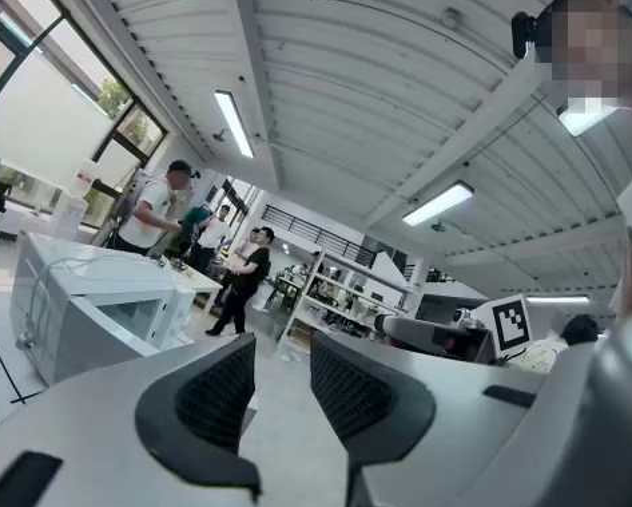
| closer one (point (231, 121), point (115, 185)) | point (231, 121) |
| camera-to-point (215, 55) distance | 136 centimetres |
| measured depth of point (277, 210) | 490 centimetres |
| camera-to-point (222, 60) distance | 143 centimetres |
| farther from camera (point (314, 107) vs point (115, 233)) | point (314, 107) |
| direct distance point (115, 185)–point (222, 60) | 278 centimetres |
